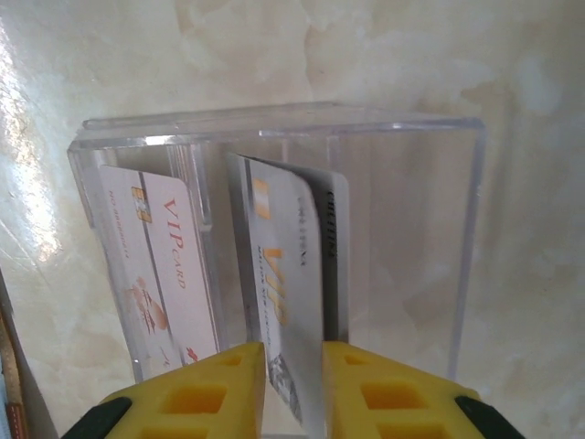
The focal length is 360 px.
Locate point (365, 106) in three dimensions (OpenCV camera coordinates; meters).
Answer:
(0.028, -0.045, 0.138)

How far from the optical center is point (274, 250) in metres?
0.105

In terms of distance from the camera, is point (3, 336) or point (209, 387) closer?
point (209, 387)

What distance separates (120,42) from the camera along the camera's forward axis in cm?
12.3

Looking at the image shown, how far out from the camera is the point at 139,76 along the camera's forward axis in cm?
12.7

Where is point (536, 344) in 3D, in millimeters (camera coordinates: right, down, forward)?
(129, 64, 189)

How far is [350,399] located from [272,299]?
0.051m

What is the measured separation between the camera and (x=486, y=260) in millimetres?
168

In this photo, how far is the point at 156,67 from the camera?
0.415ft

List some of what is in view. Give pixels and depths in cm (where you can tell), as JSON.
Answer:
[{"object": "clear tray", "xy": [462, 237]}, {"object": "credit cards", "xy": [289, 265], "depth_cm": 9.9}]

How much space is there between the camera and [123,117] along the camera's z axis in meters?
0.131

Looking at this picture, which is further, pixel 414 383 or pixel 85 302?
pixel 85 302

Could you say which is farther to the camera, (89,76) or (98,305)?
(98,305)

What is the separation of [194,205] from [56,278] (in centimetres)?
9.5

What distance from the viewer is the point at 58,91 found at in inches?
4.98

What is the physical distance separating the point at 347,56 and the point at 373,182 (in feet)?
0.162

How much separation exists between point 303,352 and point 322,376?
1.1 centimetres

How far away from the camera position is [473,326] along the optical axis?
18.1 cm
